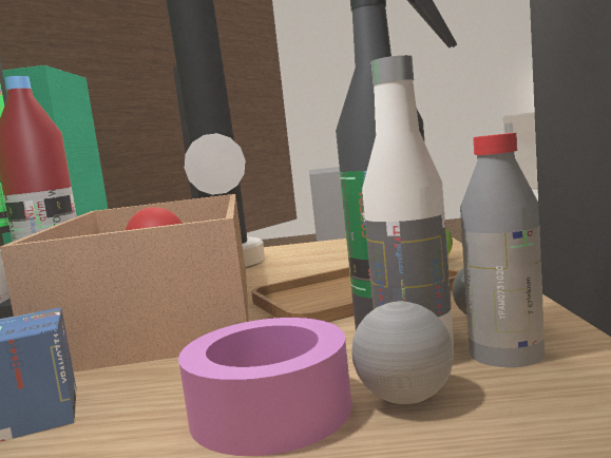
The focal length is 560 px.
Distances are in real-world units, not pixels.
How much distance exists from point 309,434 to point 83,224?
48.3 centimetres

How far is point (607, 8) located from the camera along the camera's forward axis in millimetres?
740

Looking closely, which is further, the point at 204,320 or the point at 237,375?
the point at 204,320

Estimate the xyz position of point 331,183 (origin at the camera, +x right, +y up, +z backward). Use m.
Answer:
(0.135, 0.236, -2.860)

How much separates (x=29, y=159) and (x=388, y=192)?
1.787 ft

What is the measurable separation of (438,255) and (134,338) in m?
0.277

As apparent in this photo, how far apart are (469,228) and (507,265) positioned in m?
0.037

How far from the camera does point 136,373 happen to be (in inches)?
18.68

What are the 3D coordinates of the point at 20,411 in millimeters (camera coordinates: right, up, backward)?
(-196, -125, -377)

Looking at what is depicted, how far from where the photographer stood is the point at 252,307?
637 millimetres

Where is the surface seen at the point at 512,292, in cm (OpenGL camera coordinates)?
(14.7, -4.5, -39.7)

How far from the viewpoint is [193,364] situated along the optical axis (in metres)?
0.348

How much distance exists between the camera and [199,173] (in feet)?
2.716

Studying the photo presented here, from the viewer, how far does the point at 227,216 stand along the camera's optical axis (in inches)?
19.96

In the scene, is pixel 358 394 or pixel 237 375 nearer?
pixel 237 375

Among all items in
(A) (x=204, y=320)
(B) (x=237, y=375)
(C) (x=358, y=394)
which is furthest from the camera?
(A) (x=204, y=320)

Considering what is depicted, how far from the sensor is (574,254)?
0.904 meters

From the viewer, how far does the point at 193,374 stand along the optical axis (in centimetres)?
33.3

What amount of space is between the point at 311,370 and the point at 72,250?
0.866 ft

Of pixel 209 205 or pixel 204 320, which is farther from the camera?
pixel 209 205

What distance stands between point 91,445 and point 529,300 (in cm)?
31.6

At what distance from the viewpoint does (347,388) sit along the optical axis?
360mm

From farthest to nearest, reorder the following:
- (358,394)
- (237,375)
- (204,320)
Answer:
(204,320)
(358,394)
(237,375)
